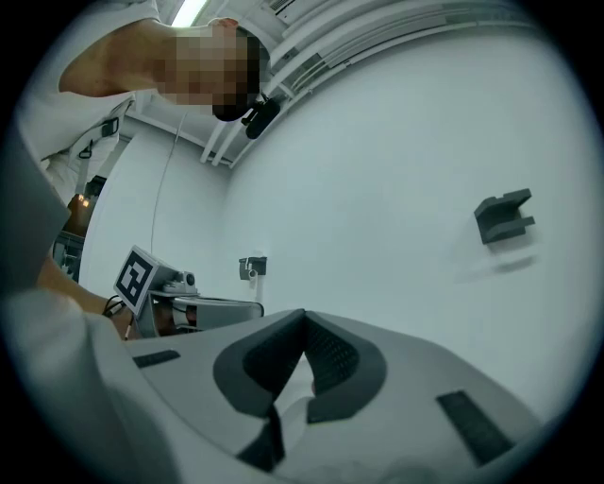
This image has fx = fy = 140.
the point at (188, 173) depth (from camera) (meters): 1.478
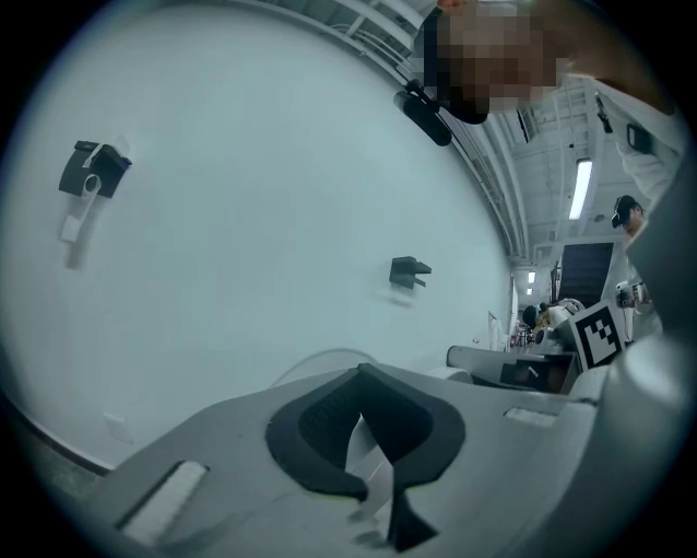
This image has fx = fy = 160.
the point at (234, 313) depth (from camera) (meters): 0.361
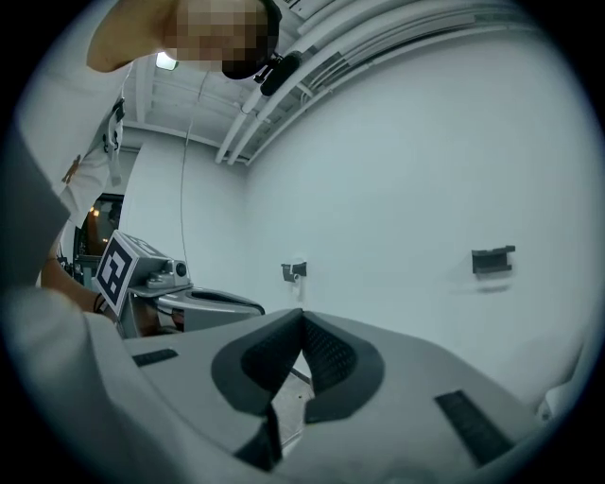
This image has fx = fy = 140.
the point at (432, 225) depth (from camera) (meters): 0.502
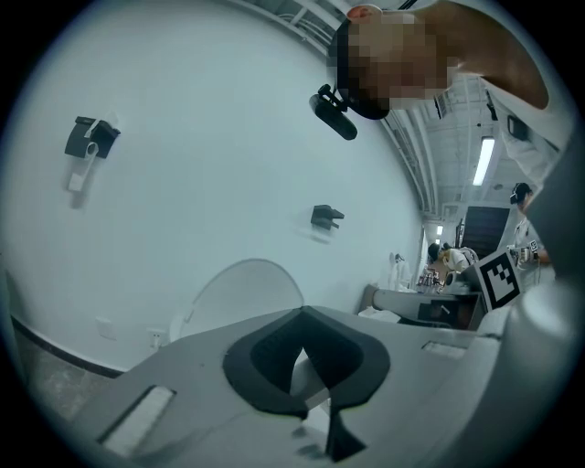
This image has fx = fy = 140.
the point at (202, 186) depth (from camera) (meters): 0.430
